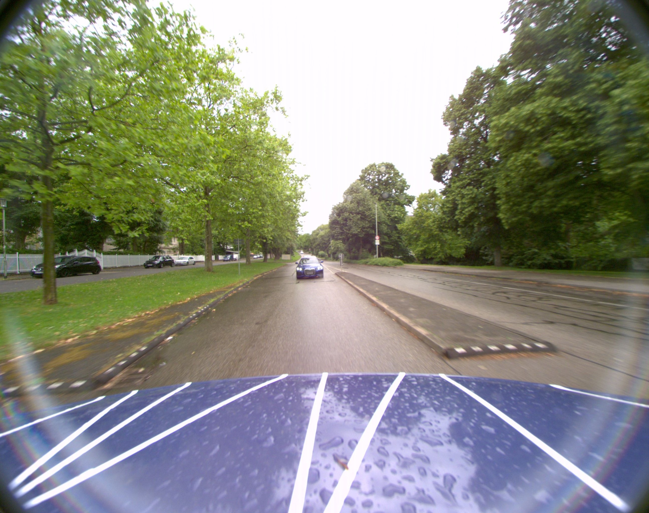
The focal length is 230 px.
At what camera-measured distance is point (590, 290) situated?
30.7ft

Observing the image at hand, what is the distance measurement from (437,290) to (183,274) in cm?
1659

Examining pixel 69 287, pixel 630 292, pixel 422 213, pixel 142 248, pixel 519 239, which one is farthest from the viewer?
pixel 142 248

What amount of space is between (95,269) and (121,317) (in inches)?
708

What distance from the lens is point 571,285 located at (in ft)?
33.6

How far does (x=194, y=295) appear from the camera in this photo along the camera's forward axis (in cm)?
944

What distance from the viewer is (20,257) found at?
17873 mm

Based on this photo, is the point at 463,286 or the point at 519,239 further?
the point at 519,239

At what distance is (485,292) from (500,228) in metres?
13.2

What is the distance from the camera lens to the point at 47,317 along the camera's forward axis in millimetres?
5923

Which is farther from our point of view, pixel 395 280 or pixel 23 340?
pixel 395 280

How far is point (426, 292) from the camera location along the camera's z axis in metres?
9.26

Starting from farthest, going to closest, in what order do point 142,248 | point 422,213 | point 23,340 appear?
point 142,248, point 422,213, point 23,340

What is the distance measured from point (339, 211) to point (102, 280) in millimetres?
30326

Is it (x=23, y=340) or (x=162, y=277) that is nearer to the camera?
(x=23, y=340)

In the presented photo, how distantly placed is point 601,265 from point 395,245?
2625 cm

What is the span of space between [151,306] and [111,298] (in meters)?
2.58

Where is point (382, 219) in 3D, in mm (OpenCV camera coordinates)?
(9050, -6256, 36423)

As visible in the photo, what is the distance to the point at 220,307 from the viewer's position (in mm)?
8005

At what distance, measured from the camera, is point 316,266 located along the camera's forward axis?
15306mm

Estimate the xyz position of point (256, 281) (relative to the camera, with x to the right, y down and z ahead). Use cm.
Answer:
(-490, 162, 1611)

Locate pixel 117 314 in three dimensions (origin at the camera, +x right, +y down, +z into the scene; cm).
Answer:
(-584, 156, 639)

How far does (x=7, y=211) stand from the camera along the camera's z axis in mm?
18056
